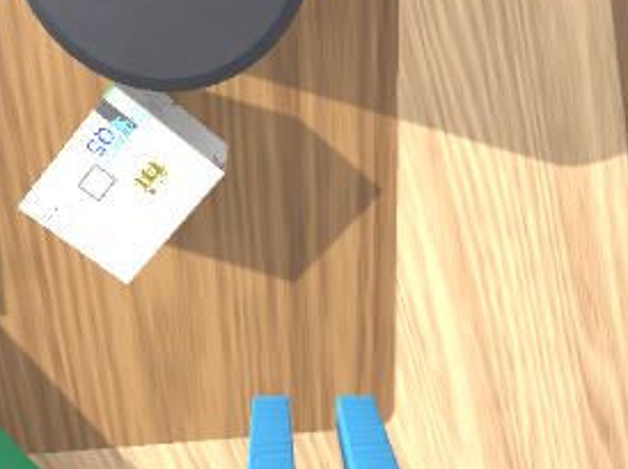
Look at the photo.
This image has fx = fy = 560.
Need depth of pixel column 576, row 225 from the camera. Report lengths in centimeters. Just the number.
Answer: 29.3
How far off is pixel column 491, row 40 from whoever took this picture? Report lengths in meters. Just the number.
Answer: 0.251
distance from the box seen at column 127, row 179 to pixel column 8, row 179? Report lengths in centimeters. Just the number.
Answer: 8.2
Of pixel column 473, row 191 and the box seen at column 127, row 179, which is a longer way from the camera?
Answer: pixel column 473, row 191
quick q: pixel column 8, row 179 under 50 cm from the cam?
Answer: yes
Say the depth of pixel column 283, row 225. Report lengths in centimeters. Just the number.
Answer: 27.3
